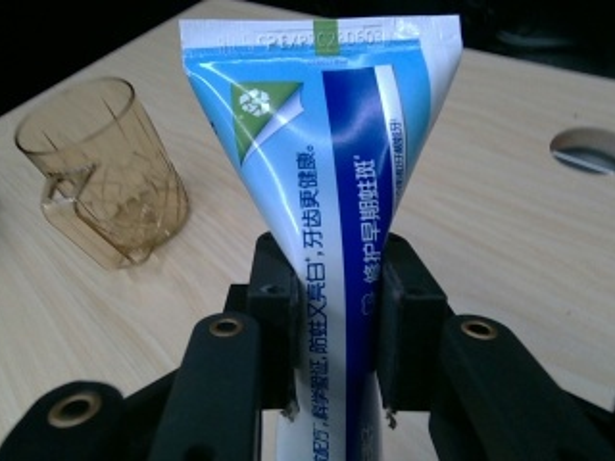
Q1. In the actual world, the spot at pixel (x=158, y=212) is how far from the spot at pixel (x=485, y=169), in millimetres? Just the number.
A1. 227

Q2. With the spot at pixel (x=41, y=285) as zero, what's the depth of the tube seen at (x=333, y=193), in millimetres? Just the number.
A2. -220

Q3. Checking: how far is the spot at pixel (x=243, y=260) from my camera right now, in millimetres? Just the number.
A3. 282

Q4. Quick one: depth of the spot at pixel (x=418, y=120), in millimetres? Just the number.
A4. 84

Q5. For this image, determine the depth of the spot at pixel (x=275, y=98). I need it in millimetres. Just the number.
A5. 80

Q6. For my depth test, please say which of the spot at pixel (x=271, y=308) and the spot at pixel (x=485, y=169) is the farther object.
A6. spot at pixel (x=485, y=169)

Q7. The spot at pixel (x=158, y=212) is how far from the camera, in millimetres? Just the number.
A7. 285

